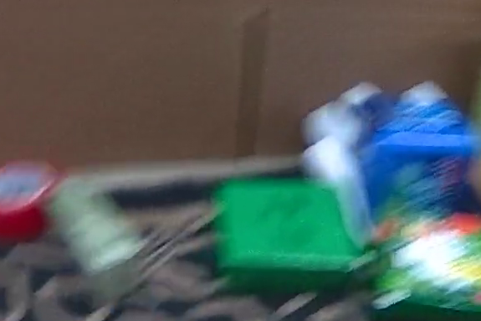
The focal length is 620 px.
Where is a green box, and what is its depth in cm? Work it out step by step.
Pixel: (281, 230)
Edges: (217, 236), (349, 236)
Size in the image = 349 - 217 = 132 px
Real size ≈ 6.3 cm
Depth = focal length * real size / size in the image = 620 * 6.3 / 132 = 29.6 cm
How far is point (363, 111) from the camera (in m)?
0.33
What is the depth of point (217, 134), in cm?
37.0
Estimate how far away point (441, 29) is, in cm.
36.9
